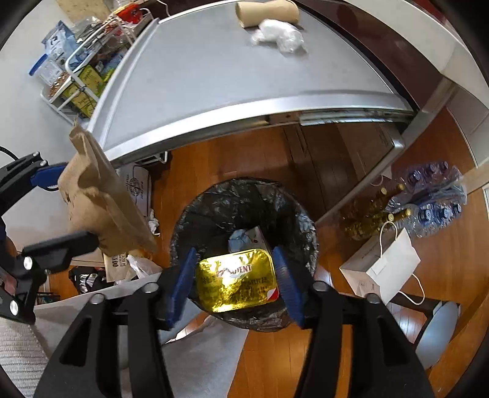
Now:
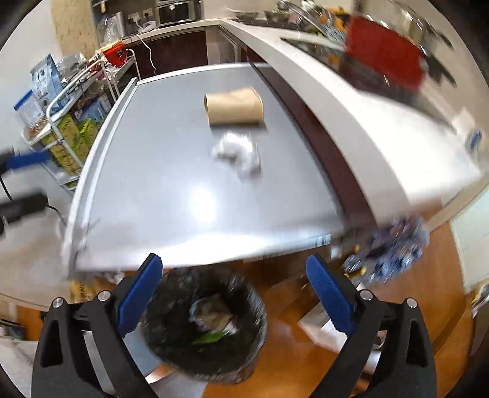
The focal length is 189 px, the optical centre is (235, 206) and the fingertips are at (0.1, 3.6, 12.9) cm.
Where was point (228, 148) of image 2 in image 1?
[269, 31]
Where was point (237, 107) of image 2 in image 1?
[271, 9]
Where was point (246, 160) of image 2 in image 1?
[290, 38]
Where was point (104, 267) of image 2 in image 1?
[130, 151]
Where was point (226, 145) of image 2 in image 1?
[265, 29]
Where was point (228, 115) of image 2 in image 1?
[262, 15]
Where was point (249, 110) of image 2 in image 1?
[285, 11]
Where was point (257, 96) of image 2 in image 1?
[290, 2]
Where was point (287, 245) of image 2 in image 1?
[348, 110]
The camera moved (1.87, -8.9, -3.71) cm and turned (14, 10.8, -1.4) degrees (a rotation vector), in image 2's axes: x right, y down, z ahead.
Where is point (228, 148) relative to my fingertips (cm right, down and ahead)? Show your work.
Match in image 1: (269, 31)
Lens distortion: too large to triangulate
Estimated depth ≈ 24.0 cm
Right of the camera ≈ -0.9 cm
Down from the camera ≈ -7.6 cm
Offset = (right, down, depth) - fingertips = (-0.9, -7.6, 24.0) - (0.1, 3.6, 12.9) = (-1.0, -11.2, 11.1) cm
Would the fingertips close on that exact spot? no
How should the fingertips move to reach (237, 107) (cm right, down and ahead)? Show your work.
Match in image 1: (271, 9)
Lens distortion: too large to triangulate
Estimated depth ≈ 25.9 cm
Right of the camera ≈ 0.3 cm
Down from the camera ≈ -15.0 cm
Offset = (right, down, depth) - fingertips = (0.3, -15.0, 25.9) - (0.1, 3.6, 12.9) = (0.2, -18.6, 13.0) cm
Would the fingertips close on that exact spot? no
